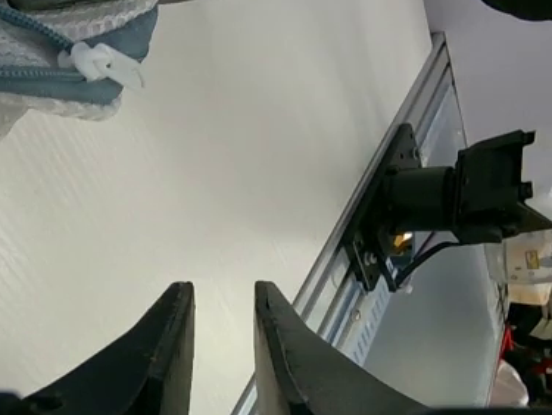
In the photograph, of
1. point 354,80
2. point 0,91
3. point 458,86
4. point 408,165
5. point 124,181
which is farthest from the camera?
point 458,86

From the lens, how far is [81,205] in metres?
0.268

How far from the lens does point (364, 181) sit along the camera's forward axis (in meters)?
0.566

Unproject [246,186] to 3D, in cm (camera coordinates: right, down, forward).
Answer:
(-2.2, -1.4, 39.0)

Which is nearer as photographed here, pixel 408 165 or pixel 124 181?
pixel 124 181

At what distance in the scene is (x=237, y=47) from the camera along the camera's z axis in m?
0.386

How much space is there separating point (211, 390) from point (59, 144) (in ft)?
0.598

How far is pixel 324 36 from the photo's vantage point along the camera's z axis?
49.7 cm

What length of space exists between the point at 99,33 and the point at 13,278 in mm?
141

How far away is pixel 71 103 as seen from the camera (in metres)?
0.128

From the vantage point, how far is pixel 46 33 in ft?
0.411

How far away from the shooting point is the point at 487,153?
52.4 cm

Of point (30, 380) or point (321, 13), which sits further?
point (321, 13)

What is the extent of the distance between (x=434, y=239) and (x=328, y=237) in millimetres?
220

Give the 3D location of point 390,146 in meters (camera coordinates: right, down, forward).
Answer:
(0.116, -0.063, 0.616)

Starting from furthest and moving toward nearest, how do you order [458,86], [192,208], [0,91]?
[458,86] > [192,208] > [0,91]

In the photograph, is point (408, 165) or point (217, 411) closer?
point (217, 411)

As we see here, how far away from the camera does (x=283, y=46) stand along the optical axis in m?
0.437

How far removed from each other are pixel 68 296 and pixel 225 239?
0.129 metres

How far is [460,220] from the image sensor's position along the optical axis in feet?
1.746

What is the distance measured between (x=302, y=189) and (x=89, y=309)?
0.229 m

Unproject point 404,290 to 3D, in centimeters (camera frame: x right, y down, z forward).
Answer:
(13.8, 9.2, 64.7)
